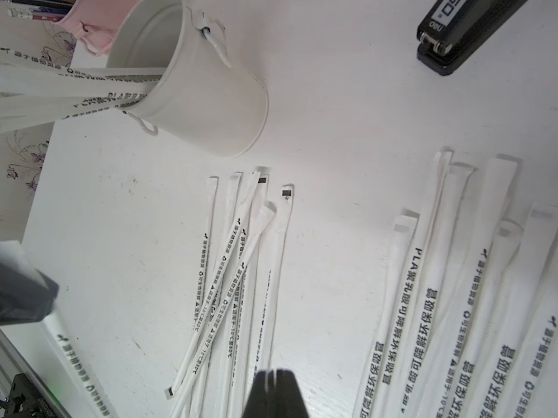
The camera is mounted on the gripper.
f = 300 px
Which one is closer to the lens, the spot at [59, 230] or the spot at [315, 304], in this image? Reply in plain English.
Looks like the spot at [315, 304].
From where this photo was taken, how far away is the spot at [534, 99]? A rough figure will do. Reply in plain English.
Roughly 8 inches.
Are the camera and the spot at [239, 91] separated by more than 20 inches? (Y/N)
N
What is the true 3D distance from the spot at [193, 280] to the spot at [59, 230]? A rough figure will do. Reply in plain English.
About 12 inches.
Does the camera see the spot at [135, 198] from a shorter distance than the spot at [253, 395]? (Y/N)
N
